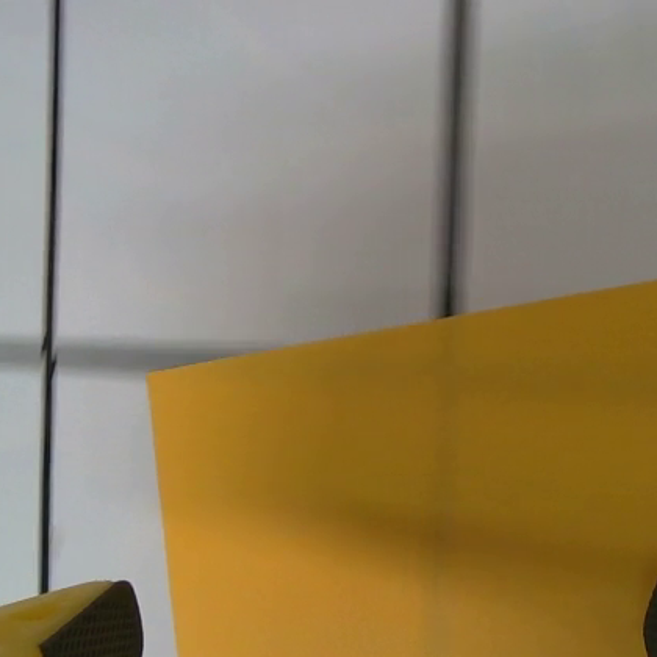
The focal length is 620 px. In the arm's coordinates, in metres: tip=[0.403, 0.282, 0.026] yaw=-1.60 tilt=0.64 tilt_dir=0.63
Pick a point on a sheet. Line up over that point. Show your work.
Sheet: pixel (540, 501)
Where the gripper would land: (433, 582)
Offset right in the image ≈ 0.019 m
Offset up in the image ≈ 0.016 m
Image right, in the arm's axes = (cos(yaw), sin(yaw)) = (cos(-1.60), sin(-1.60)) = (-0.029, -1.000)
Image up, in the arm's axes = (-sin(yaw), cos(yaw)) = (1.000, -0.029)
Move = offset right · image right + offset up · image up = 0.019 · (-0.029, -1.000) + 0.016 · (1.000, -0.029) = (0.015, -0.019) m
New position = tip + move = (0.403, 0.282) + (0.015, -0.019) = (0.418, 0.263) m
Length of the move = √(0.015² + (-0.019)²) = 0.024 m
Lined up before moving (within 0.02 m)? 0.024 ≥ 0.02, so no
